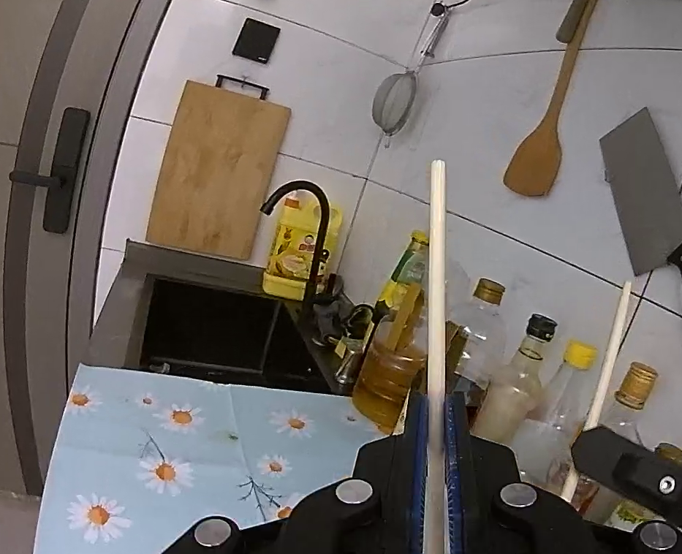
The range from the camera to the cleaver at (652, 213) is 38.1 centimetres.
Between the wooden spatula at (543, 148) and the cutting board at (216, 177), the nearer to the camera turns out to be the wooden spatula.
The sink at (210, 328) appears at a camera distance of 100.3 centimetres.
